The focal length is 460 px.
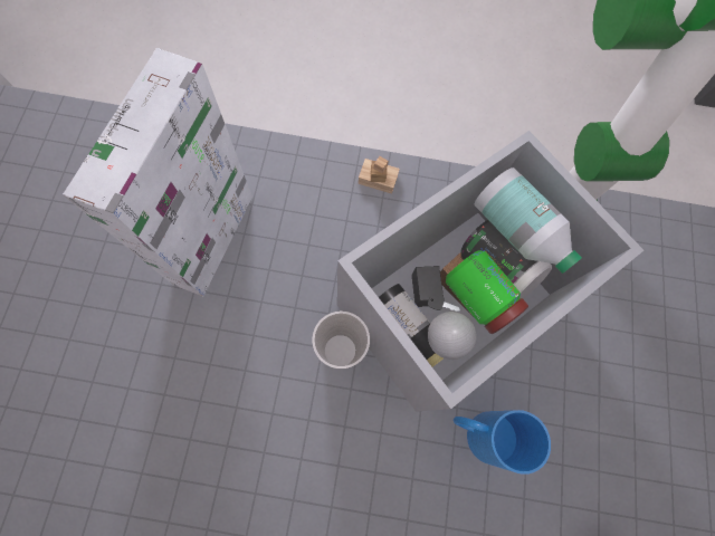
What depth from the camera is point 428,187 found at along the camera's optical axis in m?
0.806

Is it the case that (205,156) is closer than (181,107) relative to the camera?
No

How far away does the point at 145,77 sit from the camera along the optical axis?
47.8 centimetres

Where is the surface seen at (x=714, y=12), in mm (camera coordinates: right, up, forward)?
(326, 233, 423)

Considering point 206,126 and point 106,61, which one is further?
point 106,61

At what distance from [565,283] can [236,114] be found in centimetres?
160.0

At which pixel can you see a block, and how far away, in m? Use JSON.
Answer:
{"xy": [426, 284], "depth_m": 0.703}

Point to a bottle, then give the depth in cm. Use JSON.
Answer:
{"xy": [527, 220], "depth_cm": 56.5}

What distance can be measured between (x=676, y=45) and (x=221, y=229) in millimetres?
608

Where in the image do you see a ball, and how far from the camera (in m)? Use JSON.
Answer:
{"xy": [451, 335], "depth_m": 0.617}

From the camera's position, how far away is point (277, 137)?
821mm

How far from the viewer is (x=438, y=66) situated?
2.032 metres

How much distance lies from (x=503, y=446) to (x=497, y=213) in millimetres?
343

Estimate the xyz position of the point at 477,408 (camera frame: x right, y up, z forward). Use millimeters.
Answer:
(180, -210, 695)

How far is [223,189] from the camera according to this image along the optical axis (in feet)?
2.155

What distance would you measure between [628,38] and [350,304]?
0.431 m

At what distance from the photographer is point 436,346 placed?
0.631 metres

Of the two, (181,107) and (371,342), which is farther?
(371,342)

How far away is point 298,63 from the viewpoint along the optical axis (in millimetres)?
2003

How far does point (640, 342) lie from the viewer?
0.738 m

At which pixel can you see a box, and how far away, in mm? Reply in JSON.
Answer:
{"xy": [167, 174], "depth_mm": 497}
